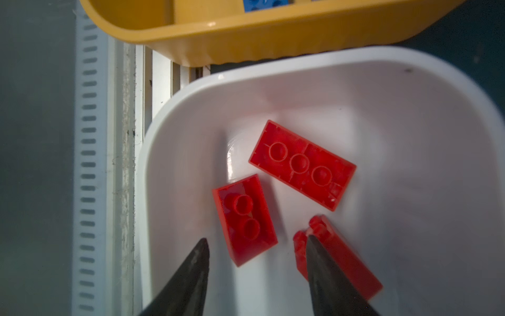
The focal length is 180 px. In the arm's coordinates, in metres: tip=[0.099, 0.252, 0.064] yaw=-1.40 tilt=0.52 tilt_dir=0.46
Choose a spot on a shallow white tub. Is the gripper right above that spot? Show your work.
Shallow white tub: at (327, 58)
Spot straight below the gripper: (258, 223)
Gap right in the picture ≈ 0.037 m
Gap up in the picture ≈ 0.085 m
Picture right, in the arm's axes = (cos(yaw), sin(yaw)) = (cos(-1.40), sin(-1.40)) = (0.170, -0.985)
Picture up, in the arm's axes = (-sin(yaw), cos(yaw)) = (0.985, 0.170)
Move = gap right × picture right + gap up × picture up = 0.037 × (0.170, -0.985) + 0.085 × (0.985, 0.170) = (0.090, -0.022) m
Target = tip + move = (0.099, 0.252) + (0.090, -0.022) = (0.189, 0.230) m
Length of the move = √(0.090² + (-0.022)²) = 0.093 m
Lined up (within 0.02 m)? 0.093 ≥ 0.02, so no
